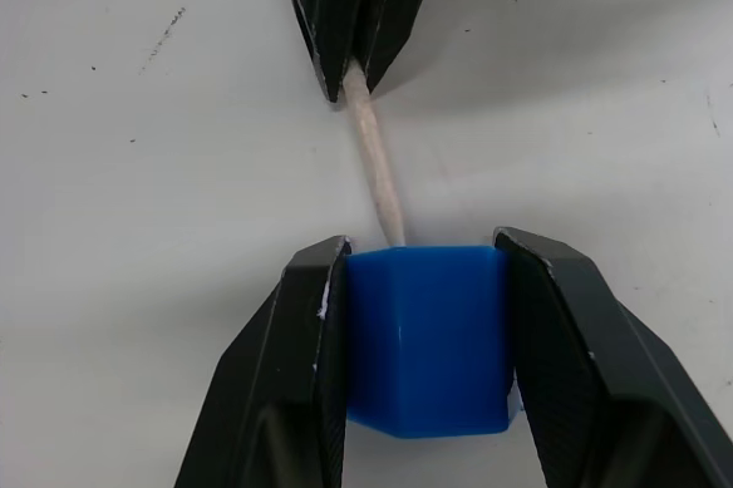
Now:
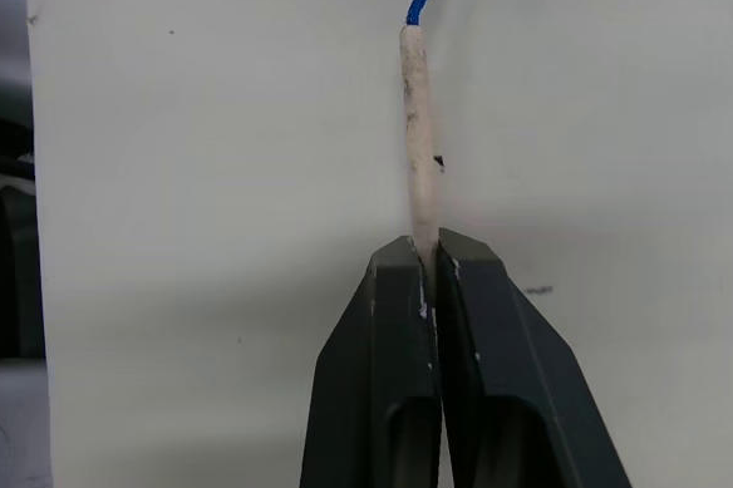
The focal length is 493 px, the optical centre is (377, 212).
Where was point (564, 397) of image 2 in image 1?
on the gripper
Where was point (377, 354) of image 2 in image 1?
on the gripper
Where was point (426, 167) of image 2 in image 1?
moved
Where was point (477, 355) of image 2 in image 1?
on the gripper
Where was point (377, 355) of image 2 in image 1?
on the gripper
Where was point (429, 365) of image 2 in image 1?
on the gripper
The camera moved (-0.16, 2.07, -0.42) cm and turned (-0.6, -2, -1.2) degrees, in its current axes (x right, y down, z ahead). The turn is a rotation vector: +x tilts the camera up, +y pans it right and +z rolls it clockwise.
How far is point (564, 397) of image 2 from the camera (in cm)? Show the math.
In image 1: it moves with the camera, so can't triangulate
Estimated depth ≈ 6.1 cm
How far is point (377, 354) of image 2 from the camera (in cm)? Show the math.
In image 1: it moves with the camera, so can't triangulate
Estimated depth ≈ 6.3 cm
